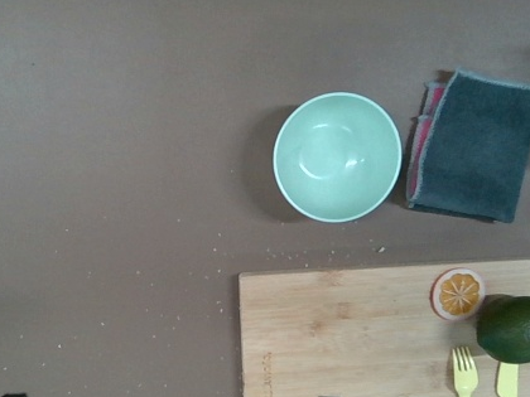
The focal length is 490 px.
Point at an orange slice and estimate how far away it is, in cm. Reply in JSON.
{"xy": [457, 293], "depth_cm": 51.6}
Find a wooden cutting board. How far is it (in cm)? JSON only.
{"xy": [353, 335], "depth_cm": 52.6}
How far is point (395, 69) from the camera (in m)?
0.487
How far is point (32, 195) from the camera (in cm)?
50.6
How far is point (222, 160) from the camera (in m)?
0.502
